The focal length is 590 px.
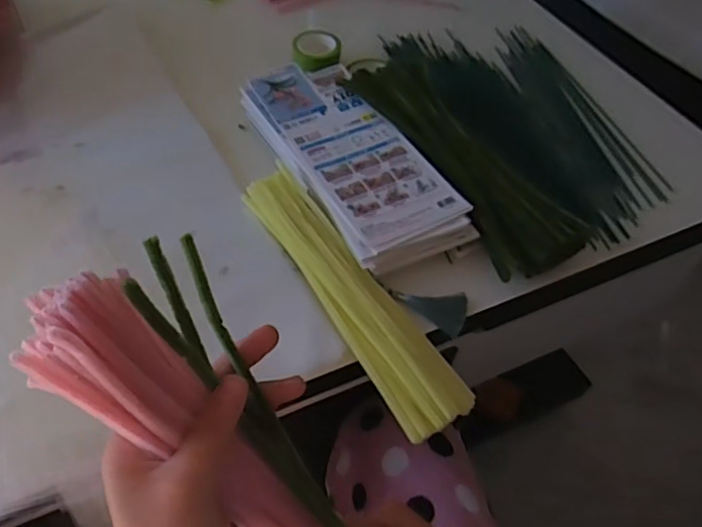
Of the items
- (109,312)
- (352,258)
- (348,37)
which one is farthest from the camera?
(348,37)

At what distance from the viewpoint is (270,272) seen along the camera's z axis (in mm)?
553

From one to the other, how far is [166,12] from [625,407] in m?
1.030

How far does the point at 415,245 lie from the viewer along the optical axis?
21.93 inches

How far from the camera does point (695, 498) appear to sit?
3.279 feet

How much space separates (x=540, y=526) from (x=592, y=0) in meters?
1.195

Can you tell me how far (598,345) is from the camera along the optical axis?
1223 mm

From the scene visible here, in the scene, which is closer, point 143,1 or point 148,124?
point 148,124

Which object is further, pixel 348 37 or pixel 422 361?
pixel 348 37

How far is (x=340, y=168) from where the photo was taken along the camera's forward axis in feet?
1.994

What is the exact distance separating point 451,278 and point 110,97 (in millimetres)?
458

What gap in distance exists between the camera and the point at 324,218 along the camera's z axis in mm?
566

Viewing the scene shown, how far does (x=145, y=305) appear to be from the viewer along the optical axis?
0.763 ft

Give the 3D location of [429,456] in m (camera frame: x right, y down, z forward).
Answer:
(0.071, 0.179, 0.532)

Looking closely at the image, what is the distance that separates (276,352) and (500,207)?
0.254m

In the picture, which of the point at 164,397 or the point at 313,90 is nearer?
the point at 164,397

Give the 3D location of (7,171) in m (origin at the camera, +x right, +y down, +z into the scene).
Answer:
(-0.359, -0.096, 0.592)

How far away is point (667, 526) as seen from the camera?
1.004 metres

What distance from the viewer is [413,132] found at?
647 mm

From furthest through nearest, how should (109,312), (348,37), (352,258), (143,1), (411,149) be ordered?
1. (348,37)
2. (143,1)
3. (411,149)
4. (352,258)
5. (109,312)

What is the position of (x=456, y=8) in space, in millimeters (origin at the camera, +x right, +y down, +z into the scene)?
(148, -364, 915)

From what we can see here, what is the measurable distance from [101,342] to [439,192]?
42.4 cm

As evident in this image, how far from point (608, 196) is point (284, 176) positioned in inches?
13.94
